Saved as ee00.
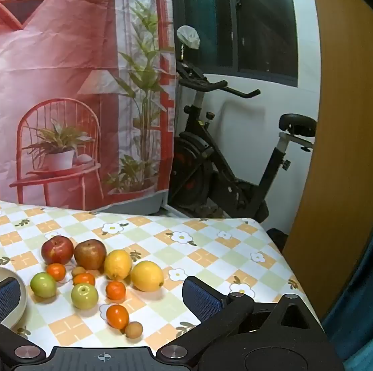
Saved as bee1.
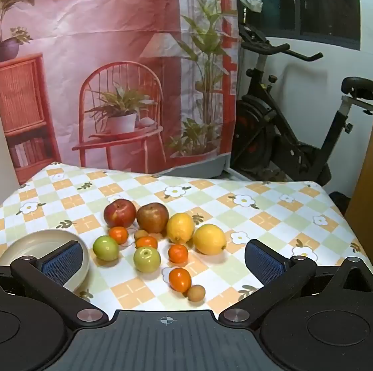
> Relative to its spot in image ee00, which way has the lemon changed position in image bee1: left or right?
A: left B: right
B
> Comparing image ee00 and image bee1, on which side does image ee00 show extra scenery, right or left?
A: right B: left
A
